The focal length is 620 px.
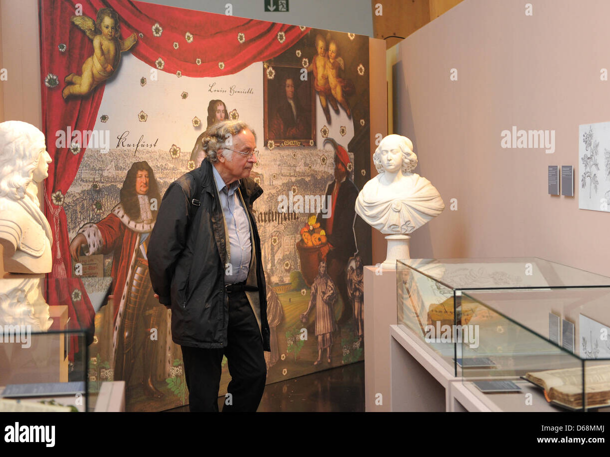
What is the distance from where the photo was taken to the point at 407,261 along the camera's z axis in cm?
325

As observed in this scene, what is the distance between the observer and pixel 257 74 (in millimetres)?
5215

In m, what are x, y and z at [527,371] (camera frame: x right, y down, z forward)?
(0.73, 0.47, 2.04)

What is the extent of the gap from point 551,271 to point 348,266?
9.99 feet

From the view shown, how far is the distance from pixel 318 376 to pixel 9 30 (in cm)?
364

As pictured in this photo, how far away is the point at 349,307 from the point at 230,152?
3.09 metres

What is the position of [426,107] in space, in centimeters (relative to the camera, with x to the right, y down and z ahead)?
(111, -110, 569)

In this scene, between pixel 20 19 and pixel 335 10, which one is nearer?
pixel 20 19

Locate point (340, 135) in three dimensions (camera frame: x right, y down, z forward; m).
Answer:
(0.33, -0.85, 5.73)

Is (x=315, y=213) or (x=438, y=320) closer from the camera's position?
(x=438, y=320)

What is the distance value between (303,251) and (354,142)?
116cm

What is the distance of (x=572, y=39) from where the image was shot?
3.50 m

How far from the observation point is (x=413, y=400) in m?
3.31

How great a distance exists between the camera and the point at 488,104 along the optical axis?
4.54 metres

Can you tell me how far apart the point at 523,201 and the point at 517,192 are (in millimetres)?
102

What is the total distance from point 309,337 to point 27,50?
322 cm

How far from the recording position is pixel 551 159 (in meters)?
3.75

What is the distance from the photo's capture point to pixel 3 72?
166 inches

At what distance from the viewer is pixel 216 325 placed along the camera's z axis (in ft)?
9.69

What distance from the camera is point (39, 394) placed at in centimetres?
151
